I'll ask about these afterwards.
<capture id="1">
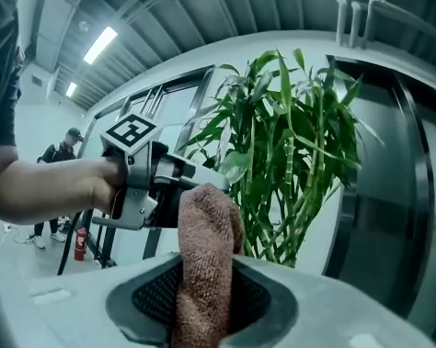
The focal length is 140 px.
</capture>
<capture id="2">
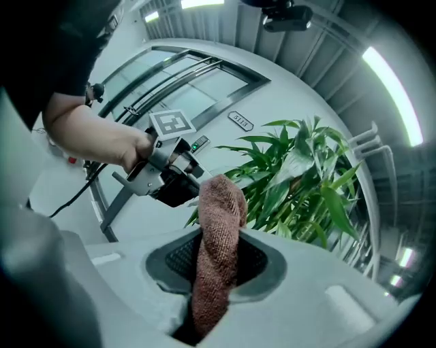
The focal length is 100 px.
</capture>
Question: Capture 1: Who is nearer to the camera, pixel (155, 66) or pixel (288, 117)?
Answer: pixel (288, 117)

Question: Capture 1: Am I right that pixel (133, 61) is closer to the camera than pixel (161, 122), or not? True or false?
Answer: false

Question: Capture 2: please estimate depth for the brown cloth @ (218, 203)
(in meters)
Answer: 0.1 meters

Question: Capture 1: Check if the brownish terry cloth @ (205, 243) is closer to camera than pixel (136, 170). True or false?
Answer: true

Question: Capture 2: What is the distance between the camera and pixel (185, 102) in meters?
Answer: 1.0 meters

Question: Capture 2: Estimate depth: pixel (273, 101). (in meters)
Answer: 0.9 meters

